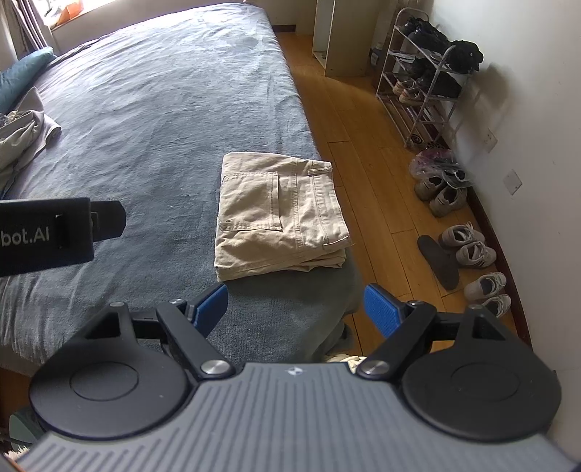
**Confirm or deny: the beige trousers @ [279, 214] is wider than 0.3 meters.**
nope

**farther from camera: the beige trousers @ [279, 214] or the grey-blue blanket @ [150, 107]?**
the grey-blue blanket

